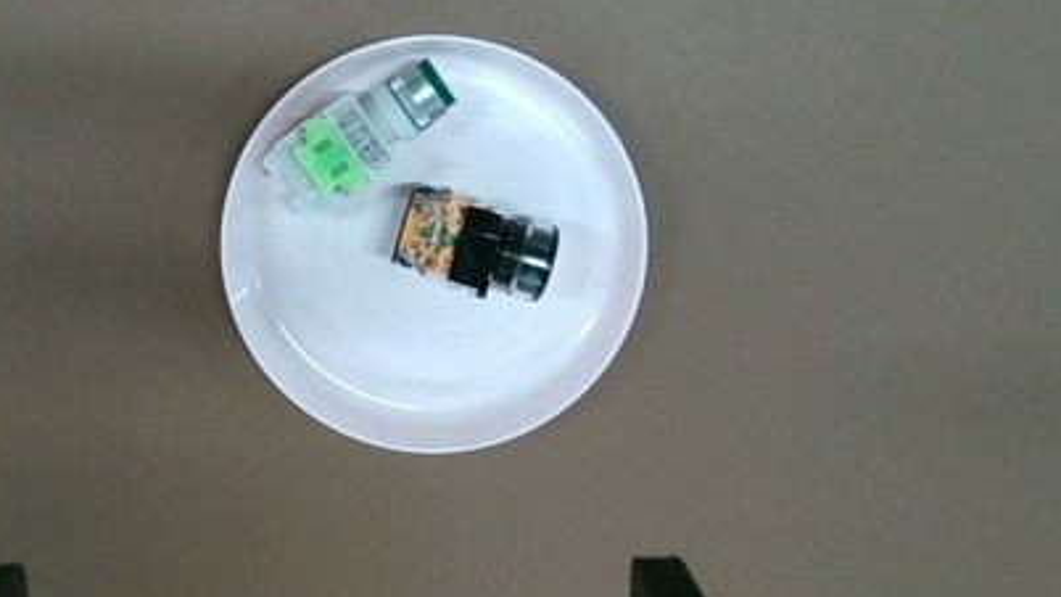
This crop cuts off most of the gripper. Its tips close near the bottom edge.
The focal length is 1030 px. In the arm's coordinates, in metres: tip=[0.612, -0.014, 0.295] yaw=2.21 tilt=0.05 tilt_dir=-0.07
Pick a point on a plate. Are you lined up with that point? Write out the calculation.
Plate: pixel (394, 355)
Where the gripper would land: (388, 240)
Error right in the image ≈ 0.002 m
Error up in the image ≈ -0.053 m
Image right, in the arm's axes = (cos(yaw), sin(yaw)) = (cos(2.21), sin(2.21)) = (-0.597, 0.803)
Image up, in the arm's axes = (-sin(yaw), cos(yaw)) = (-0.803, -0.597)
Move = error right * image right + error up * image up = 0.002 * (-0.597, 0.803) + (-0.053) * (-0.803, -0.597) = (0.041, 0.033) m
Target = tip + move = (0.612, -0.014) + (0.041, 0.033) = (0.653, 0.019) m
Length of the move = sqrt(0.041^2 + 0.033^2) = 0.053 m
Lined up (within 0.02 m)? 0.053 >= 0.02, so no
